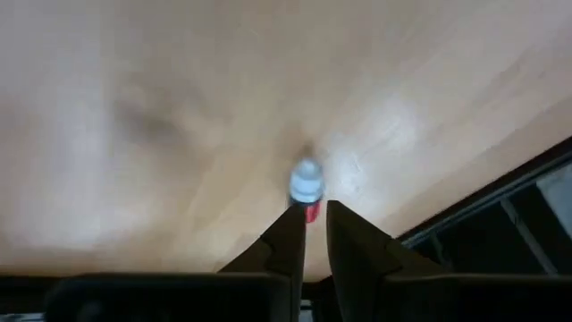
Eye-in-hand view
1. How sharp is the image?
The image is blurry and lacks fine detail.
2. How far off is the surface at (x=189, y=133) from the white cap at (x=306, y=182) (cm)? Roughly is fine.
6
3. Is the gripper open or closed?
Slightly open, with a narrow gap
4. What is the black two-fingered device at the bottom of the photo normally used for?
Grasping and picking up objects
